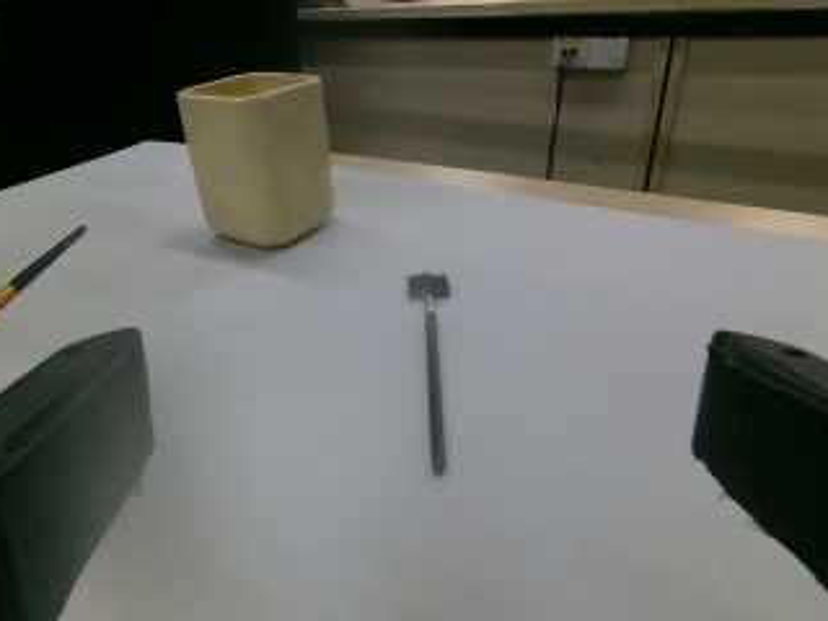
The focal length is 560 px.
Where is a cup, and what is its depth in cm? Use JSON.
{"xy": [254, 112], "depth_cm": 36.0}
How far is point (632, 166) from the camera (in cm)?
142.0
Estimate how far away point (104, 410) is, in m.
0.074
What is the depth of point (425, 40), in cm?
151.2
